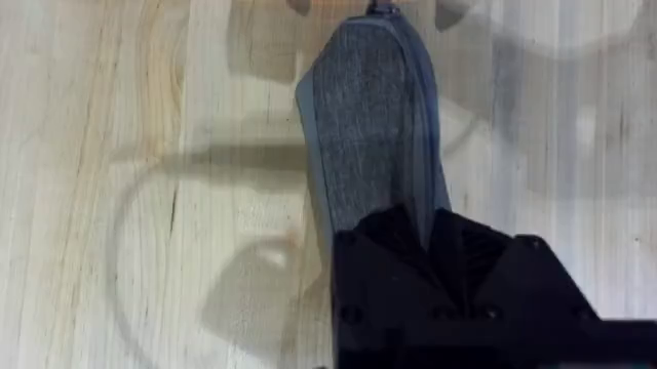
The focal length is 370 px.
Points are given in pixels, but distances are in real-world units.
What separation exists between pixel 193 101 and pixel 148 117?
33 mm

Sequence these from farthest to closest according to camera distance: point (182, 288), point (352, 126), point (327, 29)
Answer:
point (327, 29)
point (182, 288)
point (352, 126)

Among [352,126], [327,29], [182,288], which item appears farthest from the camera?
[327,29]

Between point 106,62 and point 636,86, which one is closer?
point 106,62

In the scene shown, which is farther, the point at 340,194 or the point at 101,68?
the point at 101,68

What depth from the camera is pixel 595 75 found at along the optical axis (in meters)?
0.292

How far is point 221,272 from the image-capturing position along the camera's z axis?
25.9 centimetres

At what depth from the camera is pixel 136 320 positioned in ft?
0.829

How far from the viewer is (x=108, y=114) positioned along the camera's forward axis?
0.260 m

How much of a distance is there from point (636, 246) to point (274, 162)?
0.927 ft

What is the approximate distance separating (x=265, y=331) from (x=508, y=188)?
0.206m

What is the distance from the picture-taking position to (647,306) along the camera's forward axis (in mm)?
283

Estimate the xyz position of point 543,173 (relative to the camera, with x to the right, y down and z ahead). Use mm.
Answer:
(165, -11, 284)

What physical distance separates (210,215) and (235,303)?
0.063 meters

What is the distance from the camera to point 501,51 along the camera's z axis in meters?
0.287

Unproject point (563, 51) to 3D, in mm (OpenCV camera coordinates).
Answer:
(185, -107, 291)

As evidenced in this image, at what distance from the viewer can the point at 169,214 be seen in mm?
259

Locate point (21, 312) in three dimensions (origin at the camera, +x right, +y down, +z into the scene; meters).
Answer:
(-0.202, 0.082, 0.247)

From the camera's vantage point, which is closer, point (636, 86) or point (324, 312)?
point (324, 312)

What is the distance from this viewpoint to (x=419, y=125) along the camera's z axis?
0.202 metres

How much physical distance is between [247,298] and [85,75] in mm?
192

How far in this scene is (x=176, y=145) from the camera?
0.262m

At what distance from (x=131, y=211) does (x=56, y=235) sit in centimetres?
5.1
